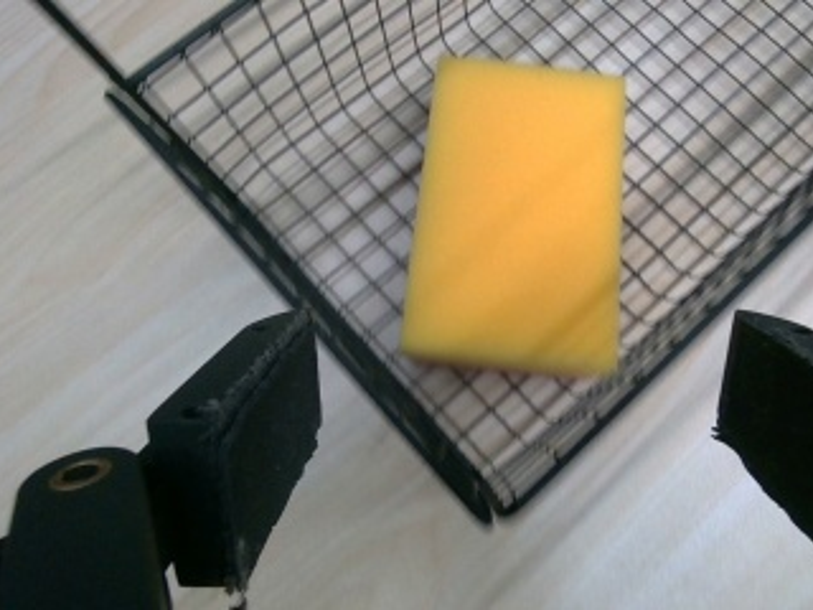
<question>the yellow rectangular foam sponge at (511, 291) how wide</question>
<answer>about 6.7 cm</answer>
